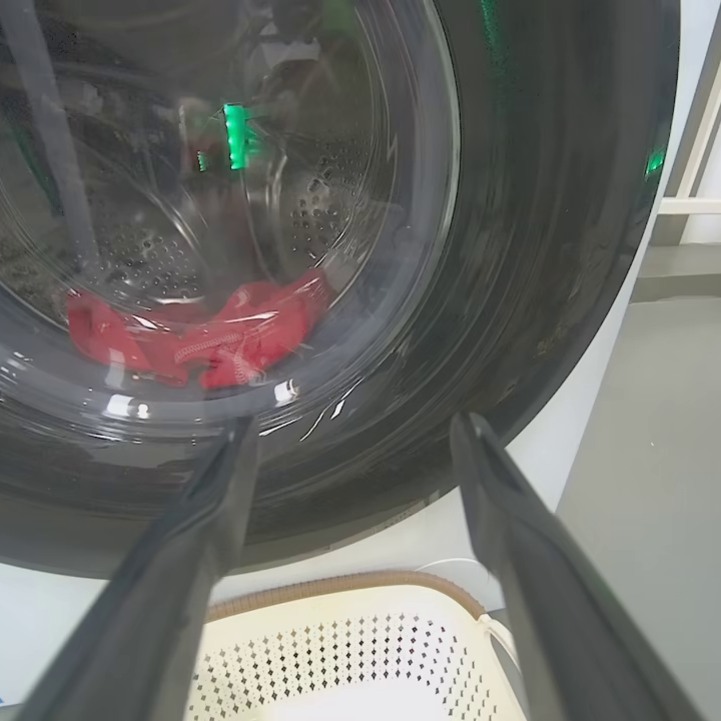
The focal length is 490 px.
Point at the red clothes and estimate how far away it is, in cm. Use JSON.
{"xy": [193, 340], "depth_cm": 36.1}
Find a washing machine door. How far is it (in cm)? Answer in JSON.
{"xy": [566, 249], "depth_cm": 26.2}
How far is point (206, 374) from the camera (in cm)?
35.8
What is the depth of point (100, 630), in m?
0.06
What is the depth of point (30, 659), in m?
0.41
